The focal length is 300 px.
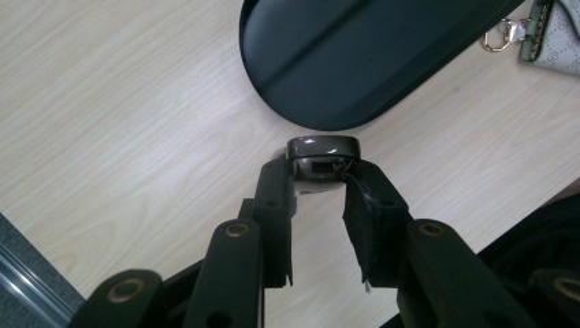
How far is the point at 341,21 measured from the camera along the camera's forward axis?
26.4 centimetres

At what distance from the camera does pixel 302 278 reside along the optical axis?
0.295 meters

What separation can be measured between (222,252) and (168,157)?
0.230 meters

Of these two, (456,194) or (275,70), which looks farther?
(456,194)

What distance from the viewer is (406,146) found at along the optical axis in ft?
0.932

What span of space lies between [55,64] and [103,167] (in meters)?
0.096

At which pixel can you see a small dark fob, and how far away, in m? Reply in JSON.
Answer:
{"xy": [323, 156], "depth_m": 0.103}

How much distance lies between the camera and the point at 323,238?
0.954 ft

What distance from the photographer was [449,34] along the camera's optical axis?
271mm

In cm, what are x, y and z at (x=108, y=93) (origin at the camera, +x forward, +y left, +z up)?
(26.1, 16.1, 6.3)

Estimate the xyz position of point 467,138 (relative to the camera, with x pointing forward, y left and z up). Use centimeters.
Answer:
(28.7, -17.2, 2.5)

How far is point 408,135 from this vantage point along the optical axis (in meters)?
0.283

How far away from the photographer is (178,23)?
25.7cm

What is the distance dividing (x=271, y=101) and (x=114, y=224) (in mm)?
186

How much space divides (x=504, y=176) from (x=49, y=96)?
431 millimetres

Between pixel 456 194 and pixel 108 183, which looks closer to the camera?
pixel 108 183

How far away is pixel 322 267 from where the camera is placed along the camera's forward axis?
0.294 m
